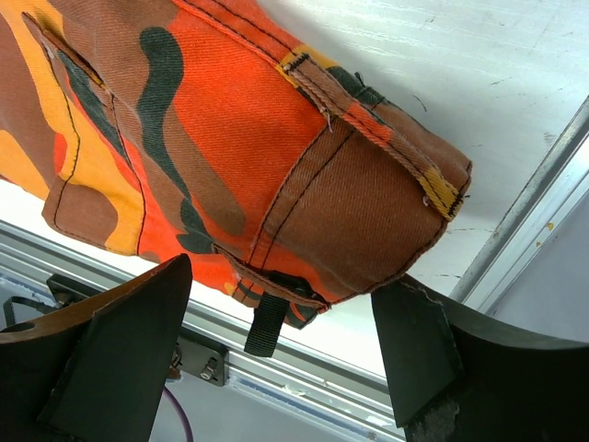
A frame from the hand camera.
Q: I need the actual distance from the trousers at pixel <368, 203> to the black strap at pixel <269, 324>, not the on-screen one. Report lengths in centimetres. Answer in JSON.
A: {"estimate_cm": 9.0}
Q: In this picture, how far from the camera is the trousers at pixel <368, 203> (centimetres)? Answer in JSON.
A: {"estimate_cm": 10.7}
Q: How far does the spot at <469, 91> sit from the spot at <63, 209> (centimetres)? Answer in JSON.
A: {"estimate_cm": 21.4}
